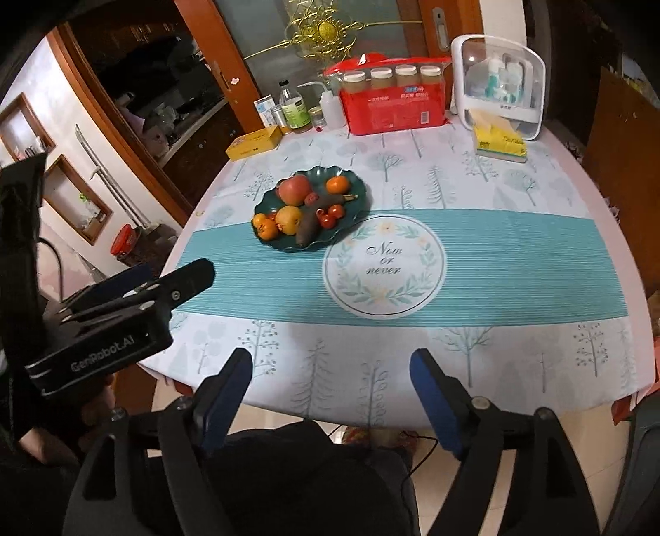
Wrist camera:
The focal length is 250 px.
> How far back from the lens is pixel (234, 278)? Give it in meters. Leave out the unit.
0.469
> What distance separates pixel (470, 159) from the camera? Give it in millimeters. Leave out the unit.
478
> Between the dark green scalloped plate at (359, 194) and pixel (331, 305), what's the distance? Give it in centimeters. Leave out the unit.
23.3
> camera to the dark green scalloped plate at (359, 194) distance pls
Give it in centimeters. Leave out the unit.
47.2
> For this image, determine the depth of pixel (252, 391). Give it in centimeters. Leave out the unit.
34.6
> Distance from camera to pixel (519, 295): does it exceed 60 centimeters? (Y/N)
N.
